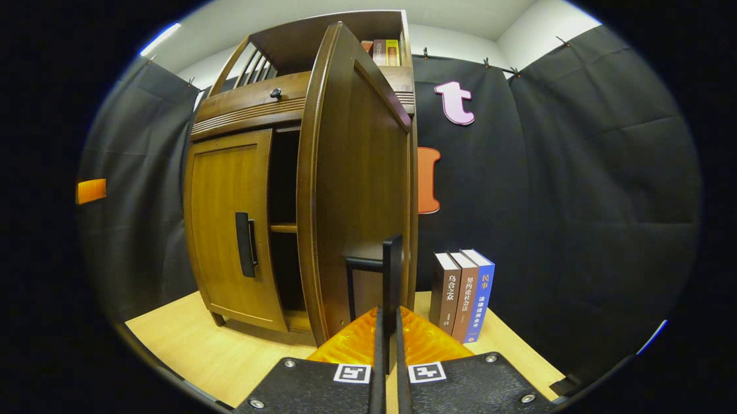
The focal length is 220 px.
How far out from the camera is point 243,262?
0.385 m

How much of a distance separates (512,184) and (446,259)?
65.5cm

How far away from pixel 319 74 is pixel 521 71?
1470 millimetres

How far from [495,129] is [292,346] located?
4.333 feet

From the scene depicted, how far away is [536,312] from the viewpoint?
0.663m

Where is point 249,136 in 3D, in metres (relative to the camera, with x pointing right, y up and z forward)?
(-0.272, 0.180, 0.403)

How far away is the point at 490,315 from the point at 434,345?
73.1cm

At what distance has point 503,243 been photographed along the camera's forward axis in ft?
2.842

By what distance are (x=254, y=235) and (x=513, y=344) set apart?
0.742 metres

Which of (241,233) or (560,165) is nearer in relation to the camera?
(241,233)

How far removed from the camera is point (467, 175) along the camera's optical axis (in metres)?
0.905

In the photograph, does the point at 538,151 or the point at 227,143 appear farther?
the point at 538,151

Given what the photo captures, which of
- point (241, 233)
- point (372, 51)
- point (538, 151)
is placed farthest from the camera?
point (538, 151)

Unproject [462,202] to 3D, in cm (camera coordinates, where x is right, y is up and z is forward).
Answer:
(42.8, 2.6, 90.8)

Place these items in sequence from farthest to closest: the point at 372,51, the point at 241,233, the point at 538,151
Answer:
the point at 538,151 > the point at 372,51 > the point at 241,233

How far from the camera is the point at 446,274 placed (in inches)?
17.47

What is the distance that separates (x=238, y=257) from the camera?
41.6cm

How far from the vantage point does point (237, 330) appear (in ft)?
1.590

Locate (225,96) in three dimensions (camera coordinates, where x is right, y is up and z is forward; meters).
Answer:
(-0.395, 0.337, 0.404)

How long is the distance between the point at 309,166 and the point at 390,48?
73.7cm

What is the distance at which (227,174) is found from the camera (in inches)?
16.23

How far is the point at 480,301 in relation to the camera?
0.431m
